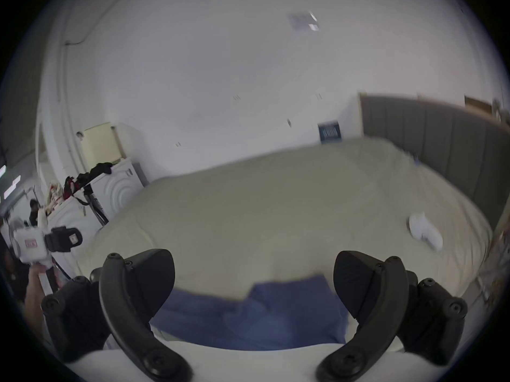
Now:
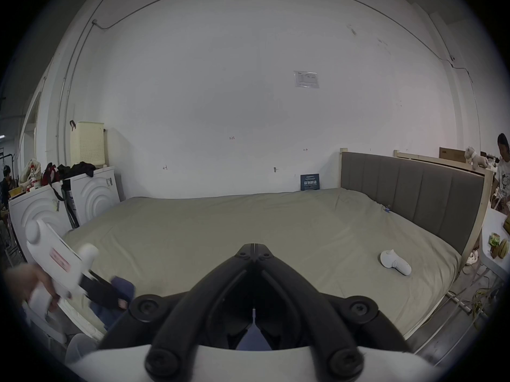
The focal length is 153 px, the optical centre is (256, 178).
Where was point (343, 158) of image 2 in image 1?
[362, 102]
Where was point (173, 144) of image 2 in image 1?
[179, 119]
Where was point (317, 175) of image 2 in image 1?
[336, 123]
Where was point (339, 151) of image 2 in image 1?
[357, 95]
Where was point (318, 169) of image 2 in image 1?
[336, 116]
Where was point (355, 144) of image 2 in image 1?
[373, 86]
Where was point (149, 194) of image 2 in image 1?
[169, 173]
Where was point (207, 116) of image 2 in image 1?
[206, 83]
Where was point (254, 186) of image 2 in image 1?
[270, 144]
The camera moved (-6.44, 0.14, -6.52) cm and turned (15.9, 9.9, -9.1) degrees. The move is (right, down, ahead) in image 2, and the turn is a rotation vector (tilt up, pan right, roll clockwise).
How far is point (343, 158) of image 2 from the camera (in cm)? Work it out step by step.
In image 1: (362, 102)
Lens distortion: too large to triangulate
Depth by eye ≈ 114.1 cm
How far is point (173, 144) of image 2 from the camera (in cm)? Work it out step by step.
In image 1: (179, 119)
Lens distortion: too large to triangulate
Depth by eye ≈ 118.5 cm
